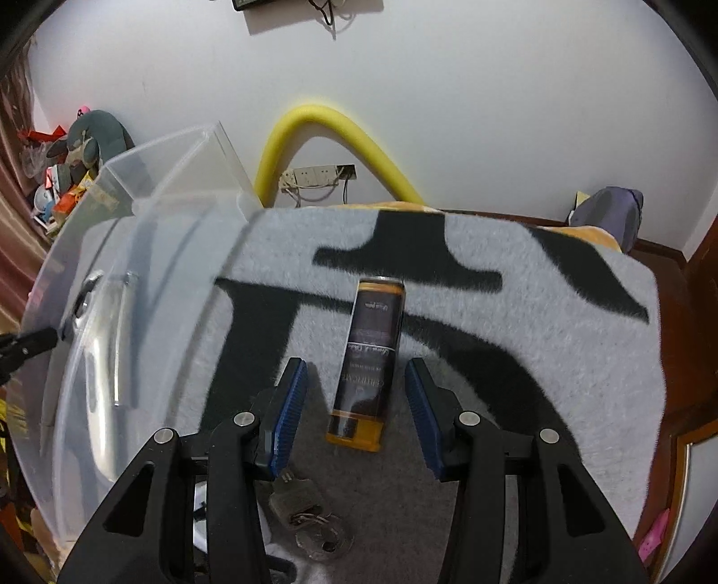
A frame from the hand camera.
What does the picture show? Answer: A black gripper is over a grey and black blanket with a dark, orange-ended cylindrical container between its jaws, a padlock nearby, a clear plastic bin on the left and a white wall behind.
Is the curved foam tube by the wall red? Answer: No, the curved tube by the wall is yellow.
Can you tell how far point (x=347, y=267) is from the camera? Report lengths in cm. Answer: 15.2 cm
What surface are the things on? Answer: A fuzzy grey and black blanket
